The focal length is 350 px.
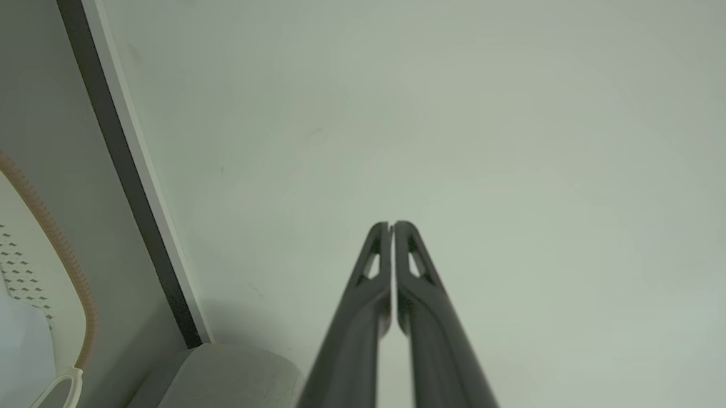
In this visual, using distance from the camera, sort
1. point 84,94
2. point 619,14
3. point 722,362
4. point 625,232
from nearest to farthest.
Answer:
point 619,14 < point 84,94 < point 625,232 < point 722,362

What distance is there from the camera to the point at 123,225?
65.1 cm

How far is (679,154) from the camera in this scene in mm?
521

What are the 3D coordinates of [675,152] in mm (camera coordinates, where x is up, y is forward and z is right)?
(81, 520, 501)

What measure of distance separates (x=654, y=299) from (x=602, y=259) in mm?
171

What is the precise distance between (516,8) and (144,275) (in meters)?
0.809

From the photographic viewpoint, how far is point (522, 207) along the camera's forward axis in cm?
60.6

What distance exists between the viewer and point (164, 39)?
1.664 feet

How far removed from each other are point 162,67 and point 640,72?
71.1 centimetres

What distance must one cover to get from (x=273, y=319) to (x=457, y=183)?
53.2cm

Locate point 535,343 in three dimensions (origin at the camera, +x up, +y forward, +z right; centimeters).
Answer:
(-31.9, 79.6, 39.2)

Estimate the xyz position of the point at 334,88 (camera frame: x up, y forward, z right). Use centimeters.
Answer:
(17.4, 52.3, -4.5)

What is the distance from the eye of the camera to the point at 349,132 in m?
0.560

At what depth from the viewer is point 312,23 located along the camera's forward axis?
47.5 centimetres

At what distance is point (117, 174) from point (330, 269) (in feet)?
1.395

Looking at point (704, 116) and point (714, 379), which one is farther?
point (714, 379)

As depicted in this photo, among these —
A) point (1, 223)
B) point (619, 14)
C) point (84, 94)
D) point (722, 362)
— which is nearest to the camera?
point (1, 223)

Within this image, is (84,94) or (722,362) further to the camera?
(722,362)

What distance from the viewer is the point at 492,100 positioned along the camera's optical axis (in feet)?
1.672

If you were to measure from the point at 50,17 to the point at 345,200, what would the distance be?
1.651 ft

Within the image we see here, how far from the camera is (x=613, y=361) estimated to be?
2.637 ft

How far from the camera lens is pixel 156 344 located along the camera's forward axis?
0.770m
